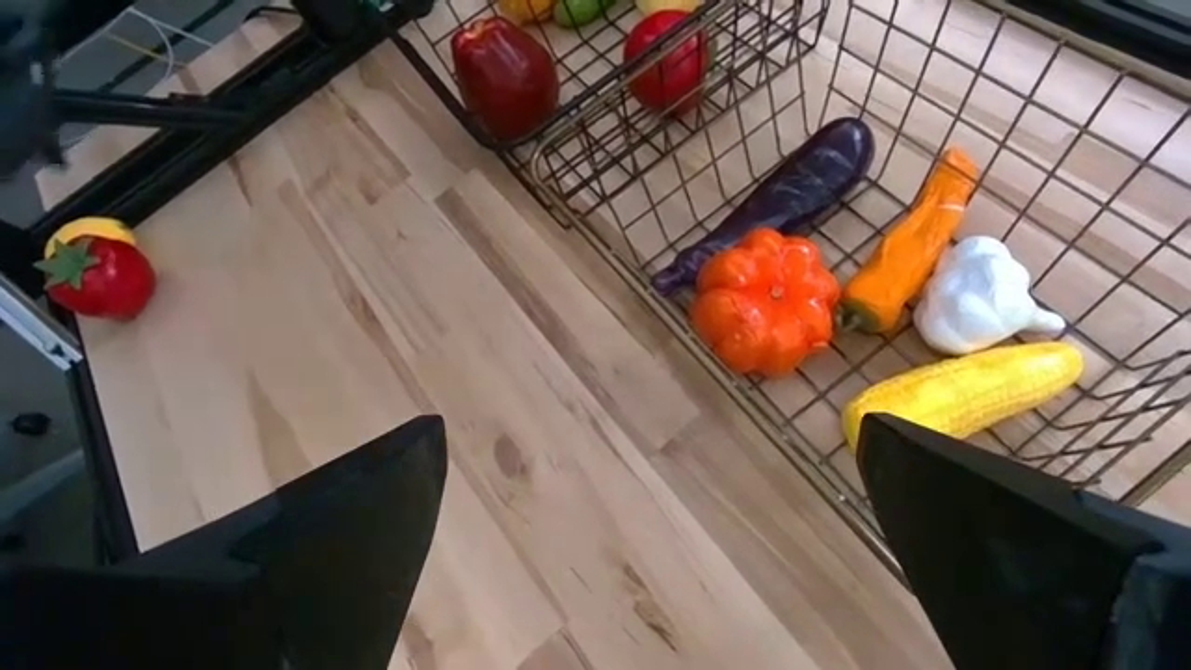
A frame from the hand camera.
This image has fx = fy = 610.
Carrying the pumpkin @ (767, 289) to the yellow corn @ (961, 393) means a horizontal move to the right in the frame.
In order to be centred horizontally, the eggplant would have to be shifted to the left.
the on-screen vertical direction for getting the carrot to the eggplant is up
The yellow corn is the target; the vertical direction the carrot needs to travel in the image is down.
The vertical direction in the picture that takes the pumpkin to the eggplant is up.
